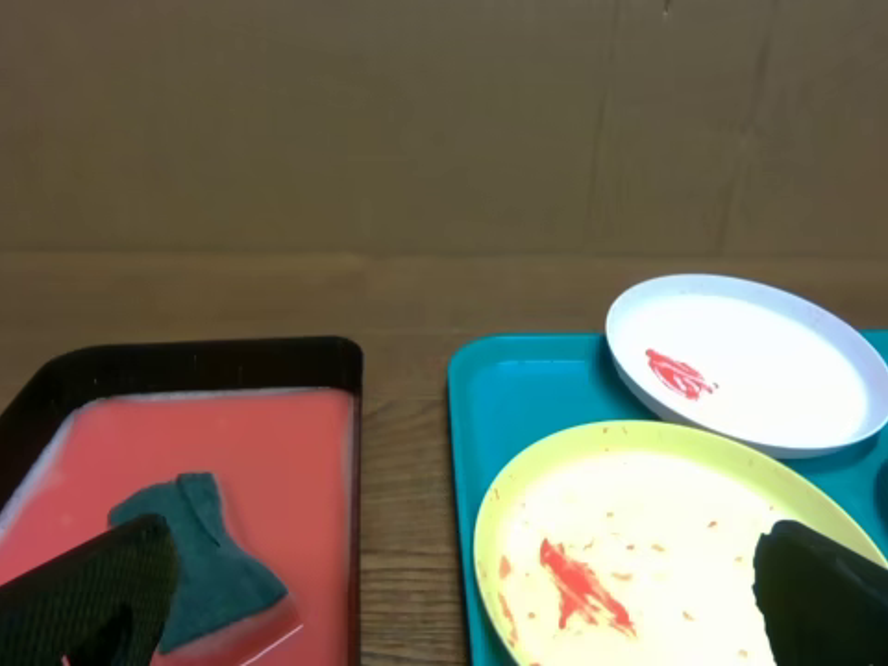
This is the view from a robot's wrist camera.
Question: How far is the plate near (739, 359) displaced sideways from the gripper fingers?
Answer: 196 mm right.

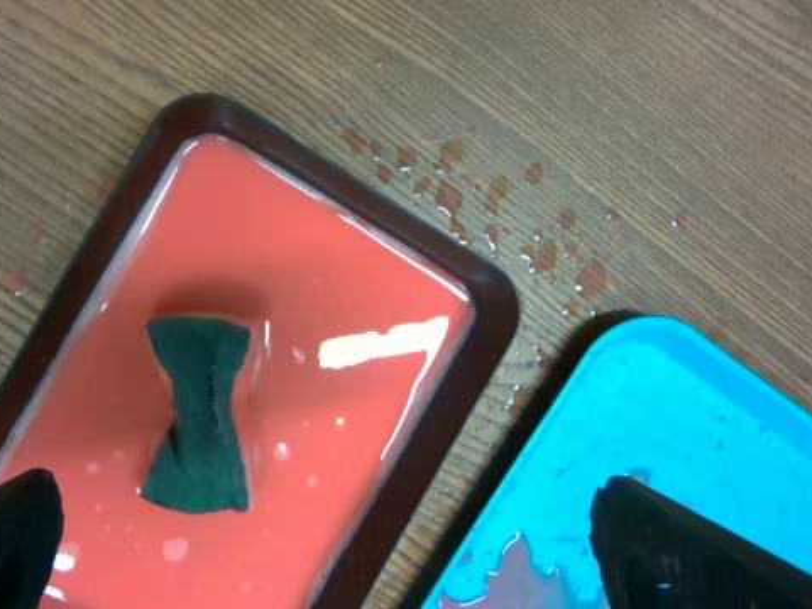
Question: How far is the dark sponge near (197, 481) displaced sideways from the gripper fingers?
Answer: 59 mm left.

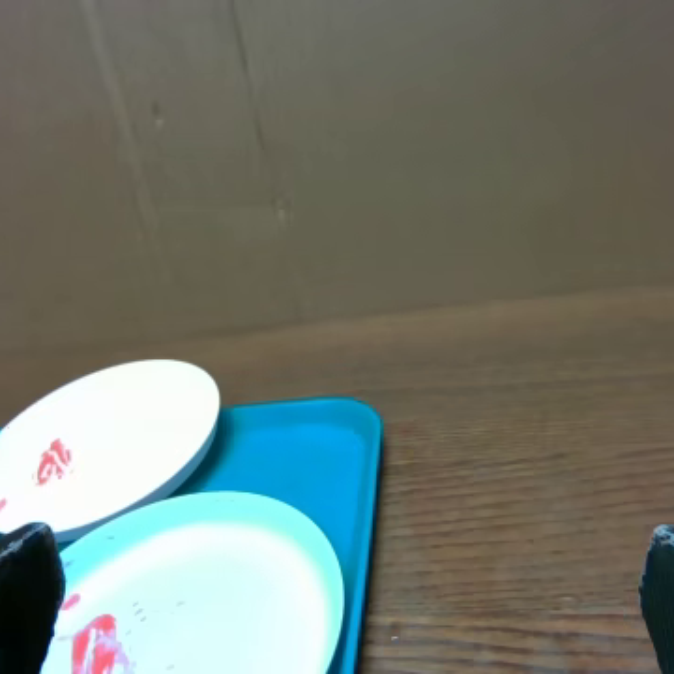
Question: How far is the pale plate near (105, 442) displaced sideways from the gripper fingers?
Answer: 195 mm left.

